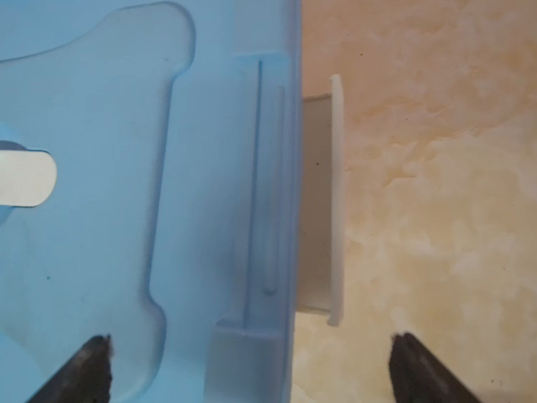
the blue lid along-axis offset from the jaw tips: 10.6 centimetres.
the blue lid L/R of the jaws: Left.
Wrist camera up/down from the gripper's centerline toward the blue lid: Up.
